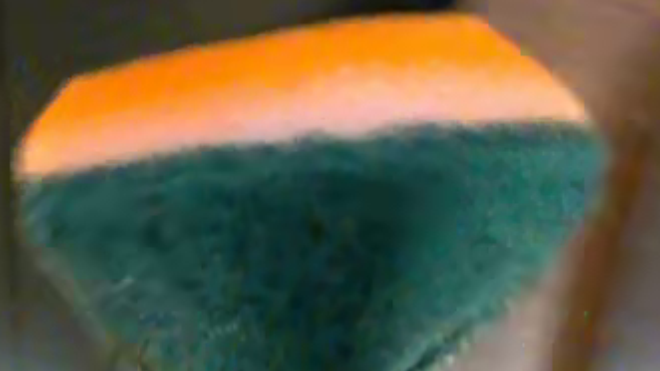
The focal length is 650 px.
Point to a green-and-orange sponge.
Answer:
[312,244]

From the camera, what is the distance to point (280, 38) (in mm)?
202

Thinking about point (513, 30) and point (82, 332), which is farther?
point (82, 332)

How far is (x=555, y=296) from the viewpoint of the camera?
220 millimetres

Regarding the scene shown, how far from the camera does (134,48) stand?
205 mm

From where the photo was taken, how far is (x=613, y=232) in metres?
0.214

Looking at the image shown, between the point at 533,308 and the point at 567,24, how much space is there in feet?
0.308

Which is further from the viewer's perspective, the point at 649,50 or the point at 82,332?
the point at 82,332

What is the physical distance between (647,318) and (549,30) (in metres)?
0.104

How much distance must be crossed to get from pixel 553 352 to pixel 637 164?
7.0 cm

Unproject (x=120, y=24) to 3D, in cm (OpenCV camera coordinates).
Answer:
(-6.5, -4.9, 20.4)

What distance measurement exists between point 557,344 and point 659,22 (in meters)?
0.110

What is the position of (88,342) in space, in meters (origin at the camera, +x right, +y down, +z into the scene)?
(-0.086, 0.056, 0.228)

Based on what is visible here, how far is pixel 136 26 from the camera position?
0.668 ft

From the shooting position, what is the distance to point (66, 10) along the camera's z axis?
20.3cm

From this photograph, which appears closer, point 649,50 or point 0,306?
point 649,50

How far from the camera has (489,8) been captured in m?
0.202

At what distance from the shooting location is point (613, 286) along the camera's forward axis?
218 millimetres
